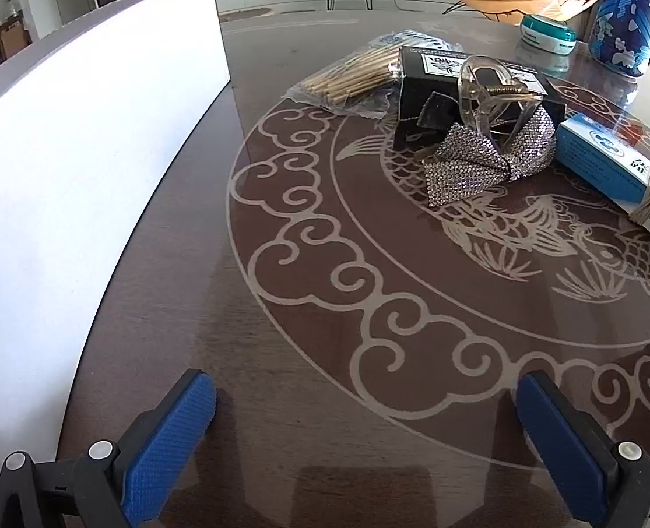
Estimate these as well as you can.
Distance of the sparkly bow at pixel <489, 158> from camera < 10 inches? yes
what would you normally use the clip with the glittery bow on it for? it's normally used for holding hair in place.
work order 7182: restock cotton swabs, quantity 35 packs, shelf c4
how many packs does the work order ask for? it asks for 35 packs.
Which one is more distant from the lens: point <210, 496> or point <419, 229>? point <419, 229>
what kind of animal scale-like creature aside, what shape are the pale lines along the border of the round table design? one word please swirls
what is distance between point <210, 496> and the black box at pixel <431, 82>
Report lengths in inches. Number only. 8.5
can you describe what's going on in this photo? a two-fingered gripper with blue pads is open over a shiny brown table with a pale decorative design. towards the back there's a cluster of small items, including a bag of thin wooden sticks, a black box, a glittery bow and a blue and white box. a large white curved surface fills the left side.
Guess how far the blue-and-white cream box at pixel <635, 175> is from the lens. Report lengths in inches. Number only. 5.2
